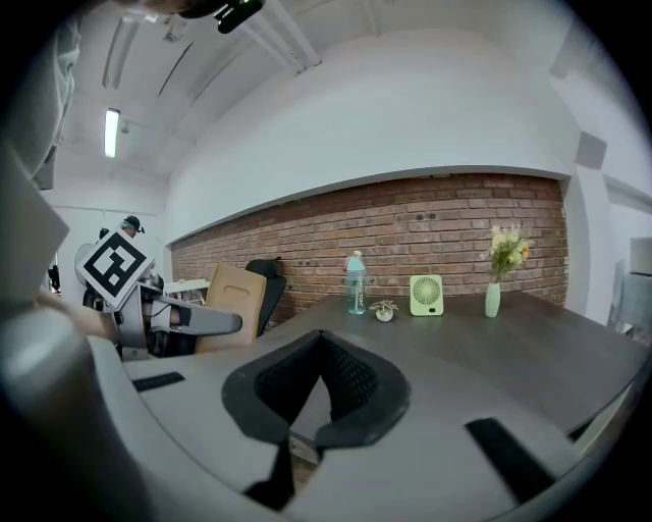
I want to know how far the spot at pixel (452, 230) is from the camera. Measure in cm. 69
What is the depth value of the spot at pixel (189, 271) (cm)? 201
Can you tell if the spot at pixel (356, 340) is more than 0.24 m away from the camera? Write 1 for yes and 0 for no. 1
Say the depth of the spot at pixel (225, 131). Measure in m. 1.35
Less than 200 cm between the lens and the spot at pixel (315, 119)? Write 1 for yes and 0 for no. 1
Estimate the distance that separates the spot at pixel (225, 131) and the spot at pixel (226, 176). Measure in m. 0.77
